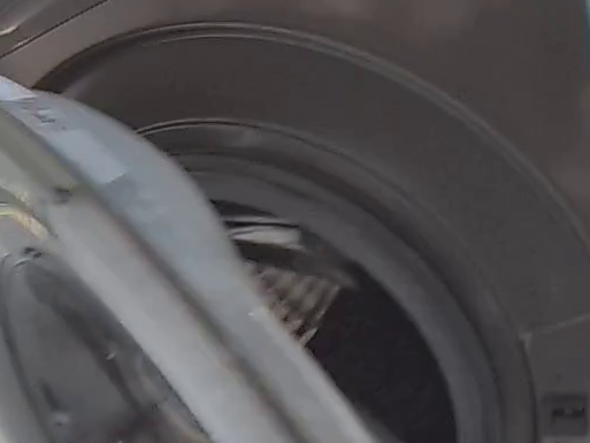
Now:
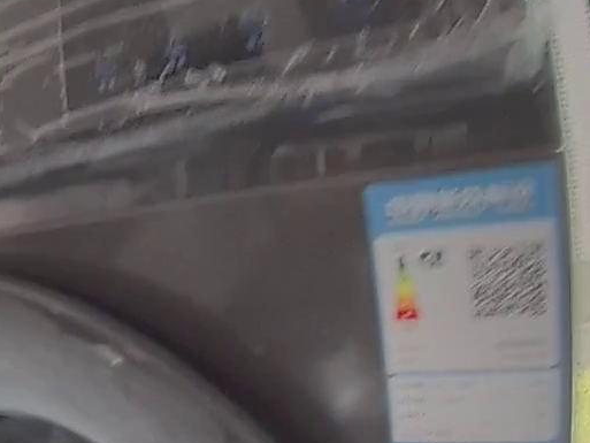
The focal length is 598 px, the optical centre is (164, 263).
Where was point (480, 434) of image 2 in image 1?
out of view
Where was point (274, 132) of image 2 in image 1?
out of view
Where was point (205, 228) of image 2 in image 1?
out of view
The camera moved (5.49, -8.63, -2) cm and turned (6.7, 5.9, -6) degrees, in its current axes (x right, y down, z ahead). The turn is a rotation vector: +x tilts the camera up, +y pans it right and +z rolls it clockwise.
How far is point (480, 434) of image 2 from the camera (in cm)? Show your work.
In image 1: out of view, so can't triangulate
Depth by eye ≈ 20.6 cm
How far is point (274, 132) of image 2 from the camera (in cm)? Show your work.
In image 1: out of view, so can't triangulate
Depth by eye ≈ 21.1 cm
